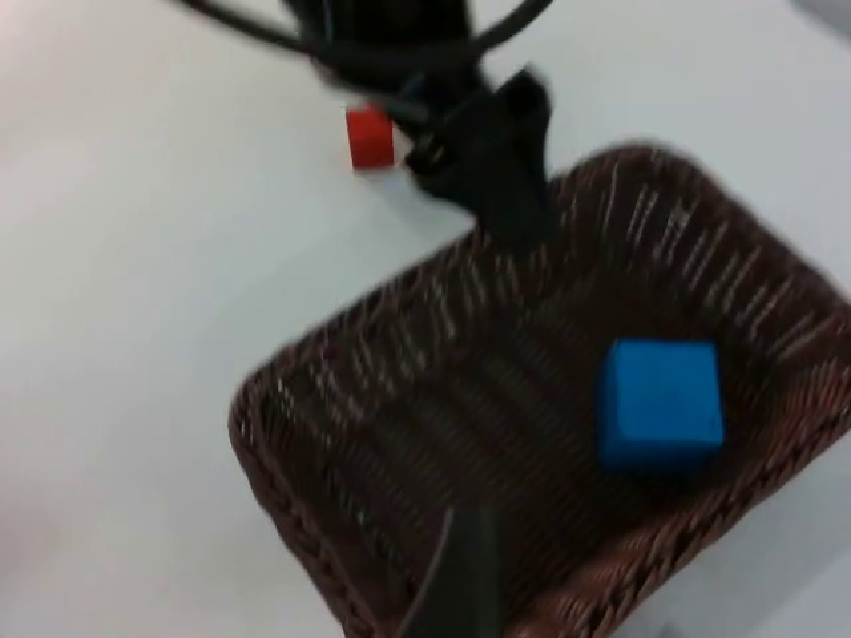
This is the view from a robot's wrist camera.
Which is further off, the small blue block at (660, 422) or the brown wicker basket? The brown wicker basket.
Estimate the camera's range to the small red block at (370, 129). 52.5 centimeters.
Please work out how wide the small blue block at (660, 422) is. 5.9 centimeters.
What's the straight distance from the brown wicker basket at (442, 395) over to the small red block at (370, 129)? 18.6 centimeters.
